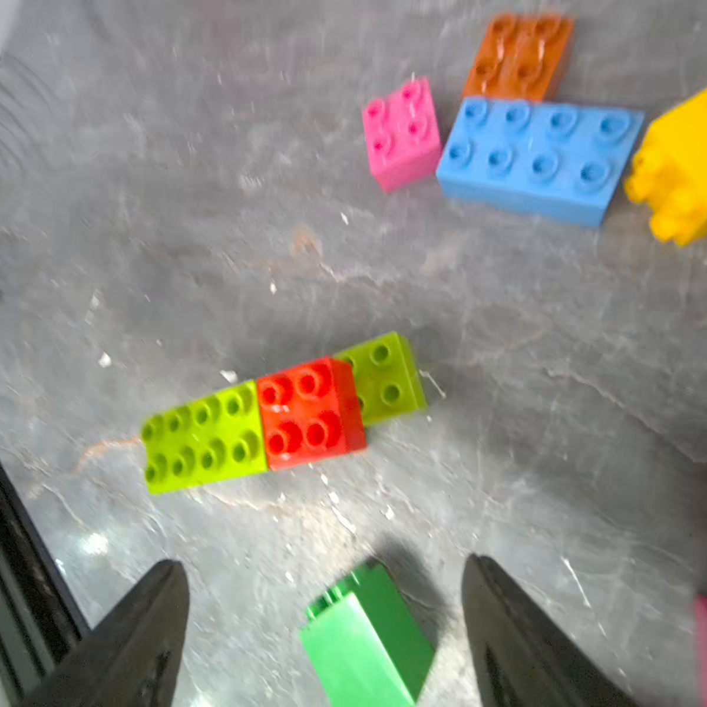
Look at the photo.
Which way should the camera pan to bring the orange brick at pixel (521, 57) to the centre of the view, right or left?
right

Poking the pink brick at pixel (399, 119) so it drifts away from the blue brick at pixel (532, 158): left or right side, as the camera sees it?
right

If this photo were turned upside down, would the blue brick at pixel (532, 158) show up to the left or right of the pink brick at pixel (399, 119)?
left

